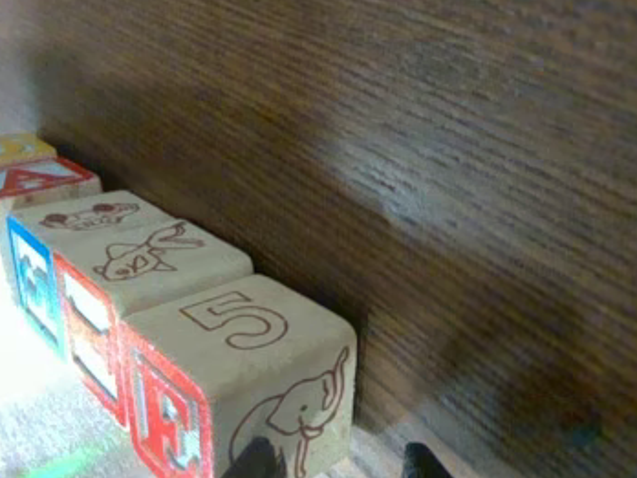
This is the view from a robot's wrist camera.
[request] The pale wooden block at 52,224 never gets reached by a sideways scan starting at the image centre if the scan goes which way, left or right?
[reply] Right.
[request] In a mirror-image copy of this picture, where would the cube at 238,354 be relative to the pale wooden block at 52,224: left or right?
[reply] Left.
